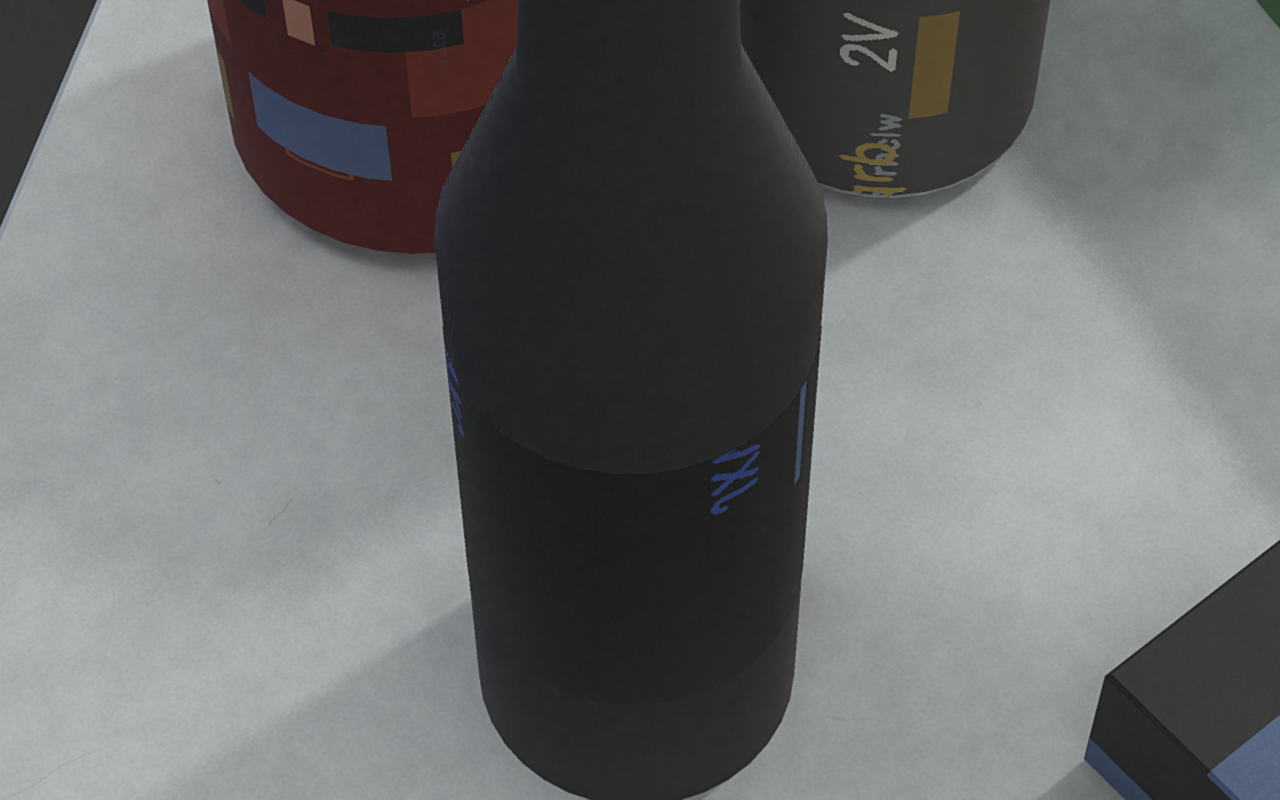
Let me know the depth of pixel 855,462. [cm]
Answer:
60.5
Which of pixel 1205,794 or pixel 428,316 is the shorter distance from the camera?
Answer:
pixel 1205,794
i need the depth for pixel 679,279
[cm]
Answer:
43.8
What distance separates pixel 814,51 from the camera (cm)?
Answer:
60.4
Give the depth of pixel 485,594 relative to the camera. [cm]
Answer:
52.8
From the camera, how far is pixel 927,81 (cm)?
Answer:
60.6
what's the real distance pixel 679,279 to pixel 485,594
[cm]
Answer:
10.8
Measure how far pixel 855,462 and pixel 428,316 are from each other. [cm]
Answer:
9.3
